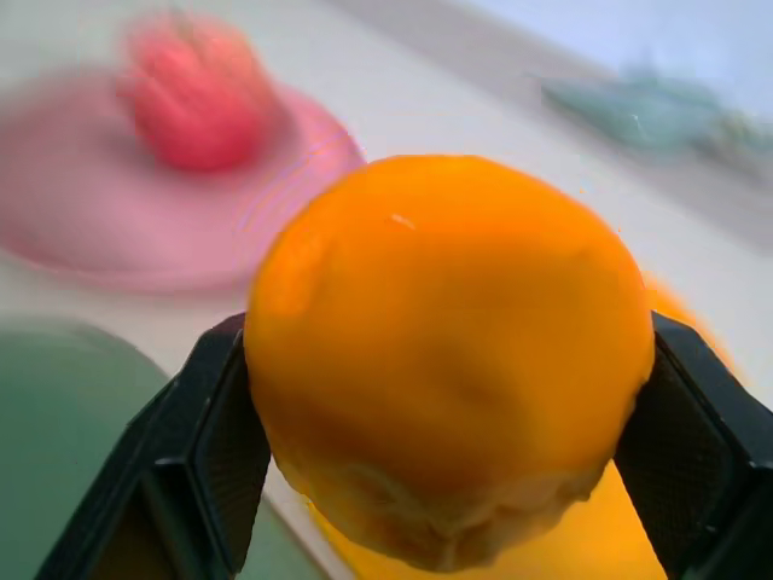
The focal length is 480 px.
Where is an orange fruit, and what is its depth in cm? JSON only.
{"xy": [448, 355], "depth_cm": 5.8}
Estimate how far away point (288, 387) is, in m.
0.064
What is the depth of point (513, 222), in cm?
6.4
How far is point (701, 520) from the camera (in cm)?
6.3
